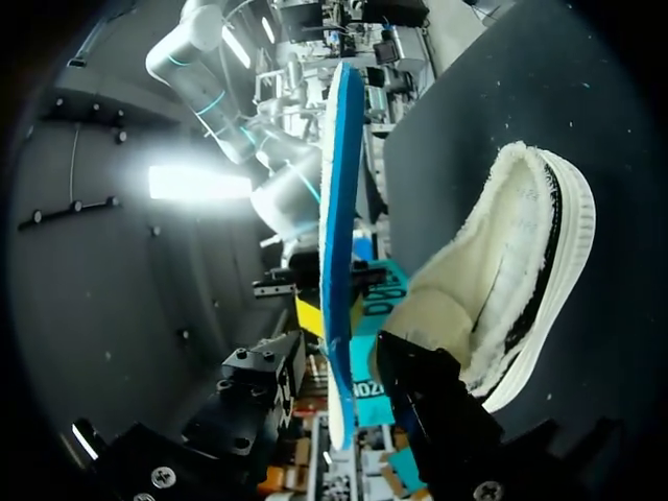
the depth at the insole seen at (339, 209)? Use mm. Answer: Estimated at 74mm.
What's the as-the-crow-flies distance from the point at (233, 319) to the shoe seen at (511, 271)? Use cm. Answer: Close to 424.1cm.
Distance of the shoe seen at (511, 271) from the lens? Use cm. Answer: 14.9cm.
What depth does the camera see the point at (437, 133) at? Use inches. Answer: Depth: 10.4in.
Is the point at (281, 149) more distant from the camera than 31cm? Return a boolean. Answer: True
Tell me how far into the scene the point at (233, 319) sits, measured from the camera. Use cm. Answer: Around 363.6cm.
